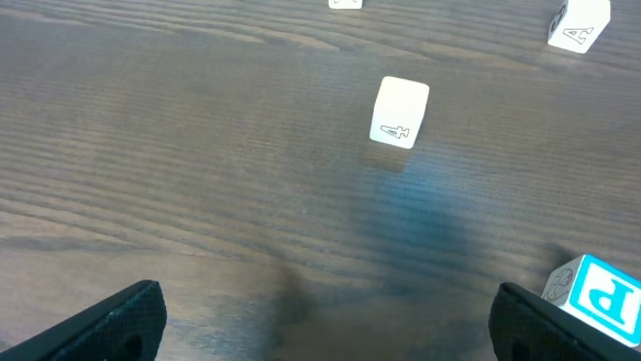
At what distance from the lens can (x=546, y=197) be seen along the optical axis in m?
0.21

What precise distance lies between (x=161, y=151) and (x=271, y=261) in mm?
107

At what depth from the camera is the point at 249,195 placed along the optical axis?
0.22 metres

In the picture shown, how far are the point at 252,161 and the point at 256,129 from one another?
1.02 inches

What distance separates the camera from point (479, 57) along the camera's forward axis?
279mm

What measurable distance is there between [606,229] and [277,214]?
0.629 feet

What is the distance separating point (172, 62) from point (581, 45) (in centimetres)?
32.4

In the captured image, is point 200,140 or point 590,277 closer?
point 590,277

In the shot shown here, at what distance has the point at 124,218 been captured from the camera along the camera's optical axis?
209 millimetres

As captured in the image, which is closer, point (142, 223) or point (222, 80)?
point (142, 223)

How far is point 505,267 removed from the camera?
0.633 feet

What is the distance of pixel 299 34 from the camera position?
29.3 cm

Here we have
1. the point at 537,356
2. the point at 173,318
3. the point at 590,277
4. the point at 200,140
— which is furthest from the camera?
the point at 200,140

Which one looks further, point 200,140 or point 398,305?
point 200,140

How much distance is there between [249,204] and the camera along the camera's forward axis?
213 mm

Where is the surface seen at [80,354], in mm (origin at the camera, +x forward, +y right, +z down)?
(67, -45, 32)

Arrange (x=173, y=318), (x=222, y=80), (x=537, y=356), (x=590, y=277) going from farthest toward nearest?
(x=222, y=80) → (x=173, y=318) → (x=590, y=277) → (x=537, y=356)

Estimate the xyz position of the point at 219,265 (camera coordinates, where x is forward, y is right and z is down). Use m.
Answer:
(0.195, -0.055, 0.046)

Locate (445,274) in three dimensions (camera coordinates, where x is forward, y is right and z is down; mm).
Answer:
(191, 67, 50)

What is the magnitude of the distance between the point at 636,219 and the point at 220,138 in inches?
10.26

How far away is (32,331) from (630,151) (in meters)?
0.36

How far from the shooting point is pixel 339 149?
233mm

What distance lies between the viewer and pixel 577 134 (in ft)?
0.79
